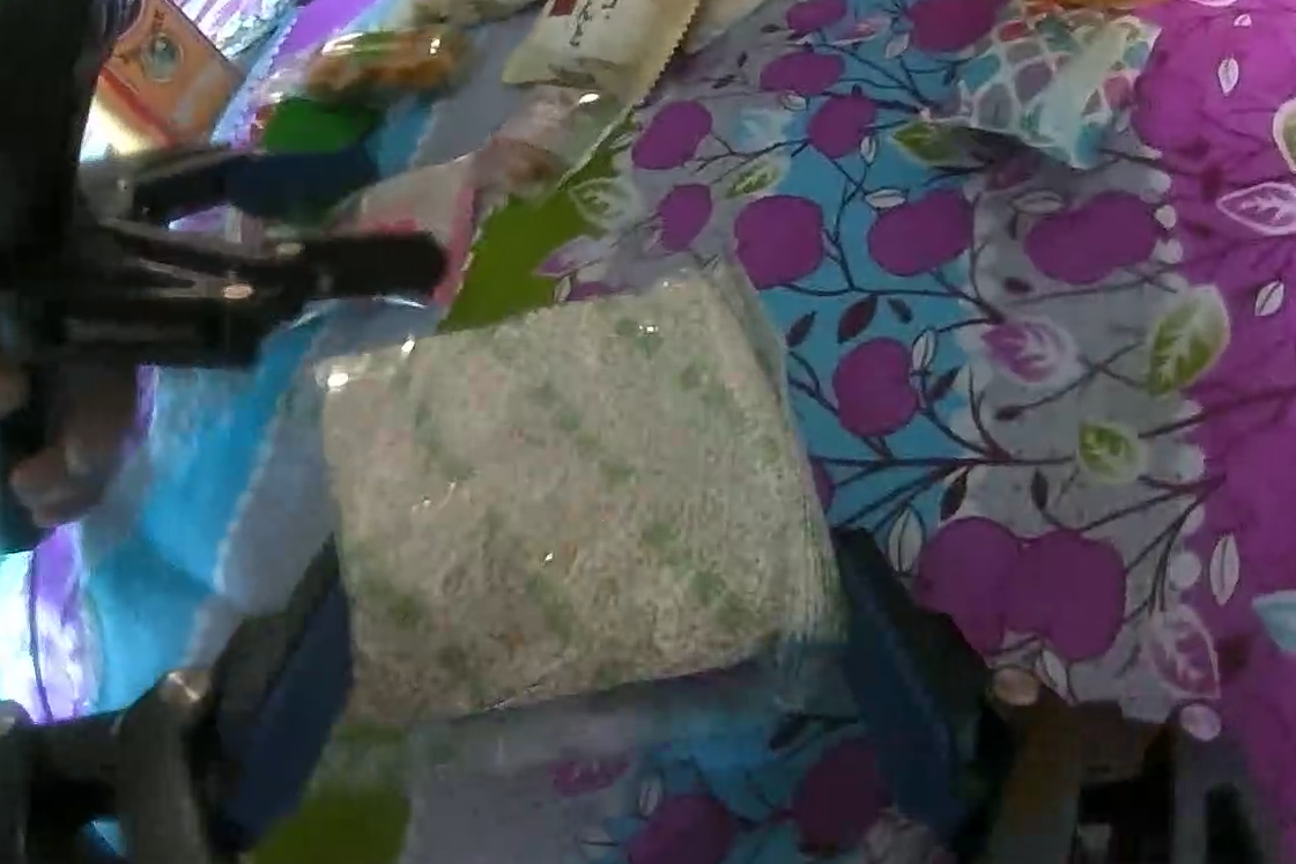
> The cream packet and the white speckled pack: which is further from the camera? Answer in a sentence.
The cream packet is more distant.
> how wide the white speckled pack is? Answer in a sentence.
My estimate is 7.2 centimeters.
